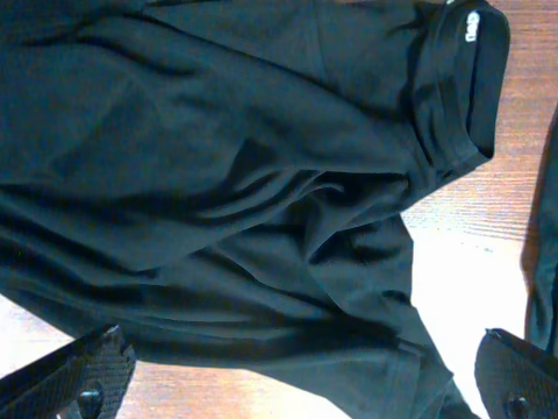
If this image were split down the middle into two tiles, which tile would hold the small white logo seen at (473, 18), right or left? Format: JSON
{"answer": "right"}
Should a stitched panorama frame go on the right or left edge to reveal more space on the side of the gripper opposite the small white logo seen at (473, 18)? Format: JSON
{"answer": "left"}
